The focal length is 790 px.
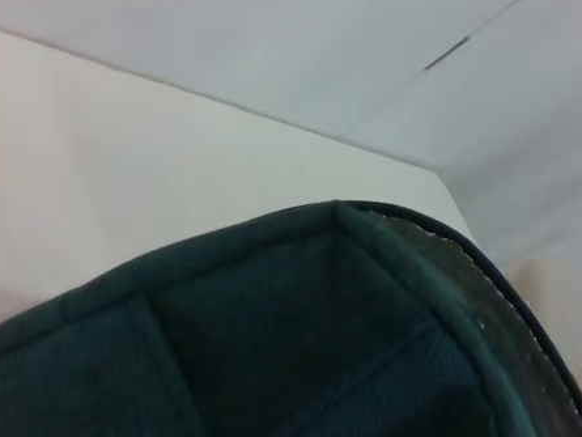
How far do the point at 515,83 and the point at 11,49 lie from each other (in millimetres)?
494

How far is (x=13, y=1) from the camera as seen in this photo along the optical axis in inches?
16.43

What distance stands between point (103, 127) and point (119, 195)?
4.6 centimetres

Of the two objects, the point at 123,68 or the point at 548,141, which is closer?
the point at 123,68

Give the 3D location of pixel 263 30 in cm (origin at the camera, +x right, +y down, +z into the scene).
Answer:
(-1.8, -12.2, 52.3)

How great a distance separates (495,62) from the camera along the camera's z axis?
704mm

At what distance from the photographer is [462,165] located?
922 mm

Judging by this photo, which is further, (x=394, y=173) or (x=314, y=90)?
(x=394, y=173)

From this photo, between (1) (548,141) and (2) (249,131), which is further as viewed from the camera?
(1) (548,141)

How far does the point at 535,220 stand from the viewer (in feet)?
4.34

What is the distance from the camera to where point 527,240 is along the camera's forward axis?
4.721 ft

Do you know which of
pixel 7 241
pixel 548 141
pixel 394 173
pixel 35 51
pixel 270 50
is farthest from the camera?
pixel 548 141

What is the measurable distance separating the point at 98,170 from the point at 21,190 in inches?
2.34

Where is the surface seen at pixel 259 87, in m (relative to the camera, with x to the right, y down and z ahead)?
(-0.023, -0.096, 0.586)

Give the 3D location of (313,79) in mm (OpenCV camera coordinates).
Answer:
(17, -105, 605)

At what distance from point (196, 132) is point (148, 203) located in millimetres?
96

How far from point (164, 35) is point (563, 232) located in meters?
1.19

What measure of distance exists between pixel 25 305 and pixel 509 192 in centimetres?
86.6

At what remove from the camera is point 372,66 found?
62.1 cm

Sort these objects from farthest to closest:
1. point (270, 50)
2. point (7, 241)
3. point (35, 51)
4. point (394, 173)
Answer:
point (394, 173), point (270, 50), point (35, 51), point (7, 241)

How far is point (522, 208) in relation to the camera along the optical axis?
1223mm

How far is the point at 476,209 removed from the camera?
3.655 feet

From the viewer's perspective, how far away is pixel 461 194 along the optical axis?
1.02m
